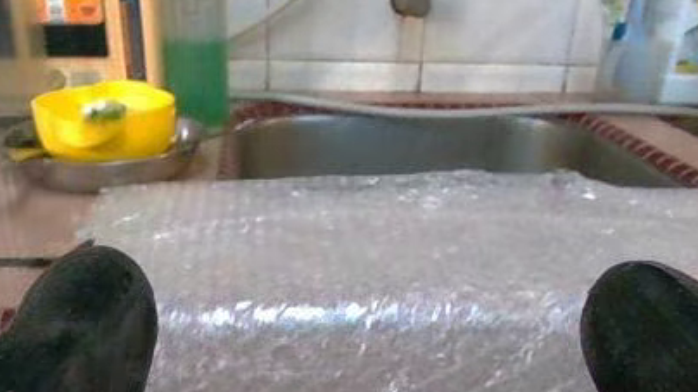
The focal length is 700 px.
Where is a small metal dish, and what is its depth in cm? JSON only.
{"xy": [61, 175], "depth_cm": 49.6}
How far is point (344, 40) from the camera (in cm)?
83.3
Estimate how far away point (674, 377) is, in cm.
7.9
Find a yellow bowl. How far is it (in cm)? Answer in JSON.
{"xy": [140, 132], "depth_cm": 50.6}
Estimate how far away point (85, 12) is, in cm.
63.0
